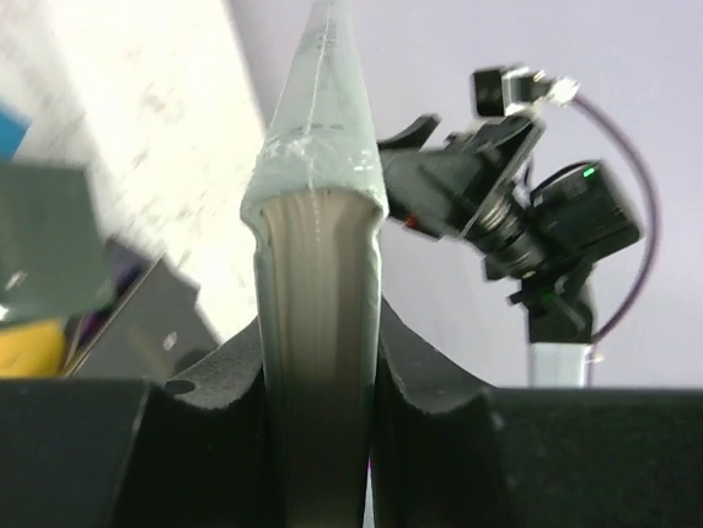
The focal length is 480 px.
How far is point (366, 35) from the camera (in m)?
0.820
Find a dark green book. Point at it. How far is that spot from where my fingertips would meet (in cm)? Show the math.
Where the fingertips would meet: pixel (325, 294), depth ≈ 14.9 cm
Dark green book: pixel (17, 245), depth ≈ 41.5 cm
Forward = object depth - fingertip depth = 41.5 - 14.9 = 26.6 cm
Right of the fingertips ≈ -27.1 cm
Down from the fingertips ≈ -0.9 cm
Straight-line distance = sqrt(forward^2 + right^2 + down^2) = sqrt(26.6^2 + (-27.1)^2 + (-0.9)^2) = 38.0 cm
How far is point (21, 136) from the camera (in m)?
0.457
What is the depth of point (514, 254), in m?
0.401
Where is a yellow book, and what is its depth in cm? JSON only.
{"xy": [22, 350], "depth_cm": 43.1}
